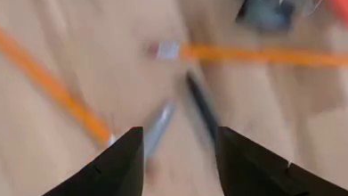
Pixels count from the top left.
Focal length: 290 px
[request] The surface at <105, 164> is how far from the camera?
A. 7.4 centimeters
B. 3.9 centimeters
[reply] A
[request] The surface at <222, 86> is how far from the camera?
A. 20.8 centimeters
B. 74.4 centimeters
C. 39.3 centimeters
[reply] A
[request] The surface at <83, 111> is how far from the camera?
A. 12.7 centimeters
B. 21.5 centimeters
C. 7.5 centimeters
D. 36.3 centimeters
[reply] B
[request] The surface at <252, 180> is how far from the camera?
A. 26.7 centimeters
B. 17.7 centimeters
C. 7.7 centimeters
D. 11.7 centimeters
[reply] C
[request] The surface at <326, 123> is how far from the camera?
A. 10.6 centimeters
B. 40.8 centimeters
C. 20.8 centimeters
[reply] C
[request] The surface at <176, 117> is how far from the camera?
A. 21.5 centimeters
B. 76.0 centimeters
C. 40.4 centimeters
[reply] A
